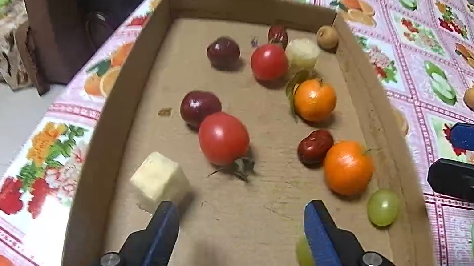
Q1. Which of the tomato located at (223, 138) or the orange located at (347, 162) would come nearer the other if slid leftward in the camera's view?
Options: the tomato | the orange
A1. the orange

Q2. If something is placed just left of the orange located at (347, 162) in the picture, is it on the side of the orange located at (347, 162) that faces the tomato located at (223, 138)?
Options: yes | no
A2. yes

